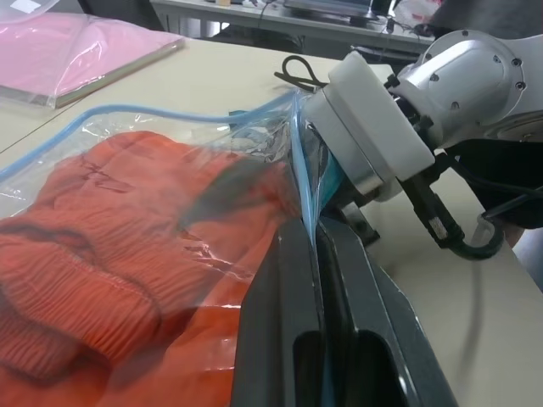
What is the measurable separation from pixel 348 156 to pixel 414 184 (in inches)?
2.78

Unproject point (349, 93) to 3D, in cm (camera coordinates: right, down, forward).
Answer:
(2.9, -4.1, 12.1)

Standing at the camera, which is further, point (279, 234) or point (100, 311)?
point (100, 311)

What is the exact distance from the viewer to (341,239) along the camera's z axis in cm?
7.6

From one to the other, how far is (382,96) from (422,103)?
0.232ft

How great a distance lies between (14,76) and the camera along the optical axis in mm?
371

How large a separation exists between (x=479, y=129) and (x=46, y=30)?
0.571 meters

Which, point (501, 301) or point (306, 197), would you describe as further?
point (501, 301)

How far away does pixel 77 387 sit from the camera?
0.378 ft

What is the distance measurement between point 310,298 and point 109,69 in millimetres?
452

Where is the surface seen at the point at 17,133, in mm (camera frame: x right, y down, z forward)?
(-228, -65, 296)

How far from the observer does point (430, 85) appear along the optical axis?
17.7 centimetres

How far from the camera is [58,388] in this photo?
4.51 inches

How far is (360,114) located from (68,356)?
0.134 m

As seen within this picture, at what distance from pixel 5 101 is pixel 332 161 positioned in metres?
0.374

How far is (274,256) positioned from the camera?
0.242ft

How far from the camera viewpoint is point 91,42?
0.473m

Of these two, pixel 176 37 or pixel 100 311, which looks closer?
pixel 100 311

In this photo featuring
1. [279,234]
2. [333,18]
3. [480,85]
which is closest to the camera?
[279,234]

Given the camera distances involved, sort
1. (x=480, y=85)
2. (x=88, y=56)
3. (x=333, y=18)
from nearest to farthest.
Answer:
(x=480, y=85), (x=88, y=56), (x=333, y=18)

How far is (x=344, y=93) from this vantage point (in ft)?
0.398

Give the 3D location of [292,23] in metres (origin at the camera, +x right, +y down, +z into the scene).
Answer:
(0.062, -0.529, 0.960)

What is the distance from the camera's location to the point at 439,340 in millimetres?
183
